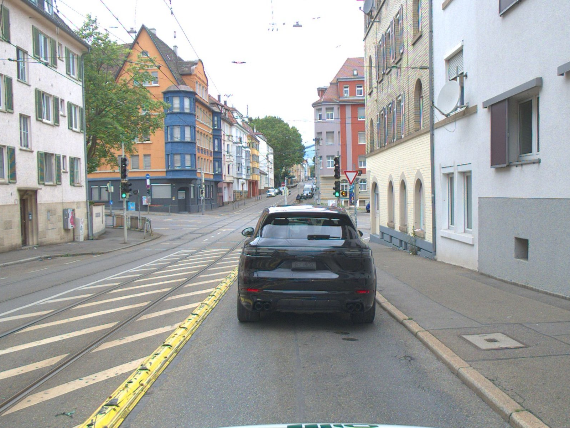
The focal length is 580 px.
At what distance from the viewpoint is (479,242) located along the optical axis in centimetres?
1353

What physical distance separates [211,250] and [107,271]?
825cm

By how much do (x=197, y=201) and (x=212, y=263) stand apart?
2321 inches

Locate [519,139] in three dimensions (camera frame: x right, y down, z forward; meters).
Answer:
(4.70, -1.43, 11.39)

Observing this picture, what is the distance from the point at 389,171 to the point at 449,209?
898 cm

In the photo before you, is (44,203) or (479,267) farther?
(44,203)

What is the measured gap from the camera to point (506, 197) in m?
11.5

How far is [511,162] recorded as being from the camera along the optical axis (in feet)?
36.1

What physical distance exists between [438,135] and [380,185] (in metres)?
10.9

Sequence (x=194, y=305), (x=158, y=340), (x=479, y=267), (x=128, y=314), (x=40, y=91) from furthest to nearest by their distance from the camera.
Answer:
(x=40, y=91)
(x=479, y=267)
(x=194, y=305)
(x=128, y=314)
(x=158, y=340)

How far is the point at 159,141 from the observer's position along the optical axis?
2844 inches

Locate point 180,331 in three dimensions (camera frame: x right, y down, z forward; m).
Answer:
(-1.31, 1.40, 7.27)

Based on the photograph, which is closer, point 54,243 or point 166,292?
point 166,292

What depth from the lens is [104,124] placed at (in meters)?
37.4

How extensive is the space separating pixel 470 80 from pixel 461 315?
760cm

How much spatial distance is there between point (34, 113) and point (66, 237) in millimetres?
6746

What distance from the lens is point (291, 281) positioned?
7.37 metres

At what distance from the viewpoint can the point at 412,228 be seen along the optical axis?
2107 centimetres

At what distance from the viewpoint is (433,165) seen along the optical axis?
17.2m

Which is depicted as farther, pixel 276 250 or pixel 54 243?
pixel 54 243

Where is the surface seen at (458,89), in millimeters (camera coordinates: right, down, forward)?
(4210, -2864, 13793)

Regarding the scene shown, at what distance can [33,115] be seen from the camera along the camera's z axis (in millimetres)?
27792

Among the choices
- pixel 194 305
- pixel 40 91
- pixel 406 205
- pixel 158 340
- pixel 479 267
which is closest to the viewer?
pixel 158 340
